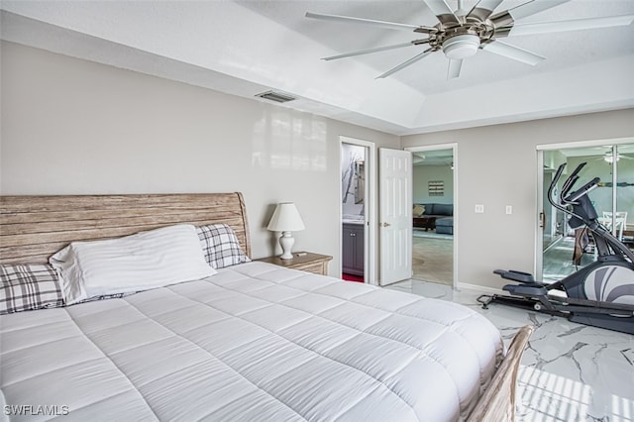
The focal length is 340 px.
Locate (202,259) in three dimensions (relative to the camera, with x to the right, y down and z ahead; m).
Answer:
(-0.84, 0.35, 2.53)

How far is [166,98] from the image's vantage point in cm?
285

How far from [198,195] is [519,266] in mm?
4125

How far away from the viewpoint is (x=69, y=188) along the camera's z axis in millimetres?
2363

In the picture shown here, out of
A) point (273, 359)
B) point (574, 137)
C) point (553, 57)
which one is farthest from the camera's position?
point (574, 137)

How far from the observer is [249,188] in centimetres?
351

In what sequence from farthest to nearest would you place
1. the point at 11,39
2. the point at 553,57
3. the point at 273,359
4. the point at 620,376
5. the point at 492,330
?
the point at 553,57 > the point at 620,376 > the point at 11,39 > the point at 492,330 > the point at 273,359

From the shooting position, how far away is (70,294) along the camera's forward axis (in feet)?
6.28

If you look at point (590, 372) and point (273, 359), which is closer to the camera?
point (273, 359)

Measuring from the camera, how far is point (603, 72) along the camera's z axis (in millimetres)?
3455

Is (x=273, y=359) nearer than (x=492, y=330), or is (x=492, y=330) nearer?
(x=273, y=359)

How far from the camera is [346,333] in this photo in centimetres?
145

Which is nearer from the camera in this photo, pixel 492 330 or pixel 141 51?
pixel 492 330

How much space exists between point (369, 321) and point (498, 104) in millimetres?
3672

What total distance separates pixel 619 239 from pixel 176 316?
478cm

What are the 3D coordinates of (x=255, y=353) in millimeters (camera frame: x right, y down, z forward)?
(-231, 530, 1285)

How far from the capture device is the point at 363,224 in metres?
5.27

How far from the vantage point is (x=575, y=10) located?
2436 mm

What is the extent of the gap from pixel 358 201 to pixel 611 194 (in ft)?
11.8

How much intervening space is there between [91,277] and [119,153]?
1048 millimetres

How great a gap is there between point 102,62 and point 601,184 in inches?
205

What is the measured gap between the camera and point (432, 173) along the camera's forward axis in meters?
12.8

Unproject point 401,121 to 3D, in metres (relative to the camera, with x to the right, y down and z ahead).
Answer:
(1.15, -1.22, 4.68)
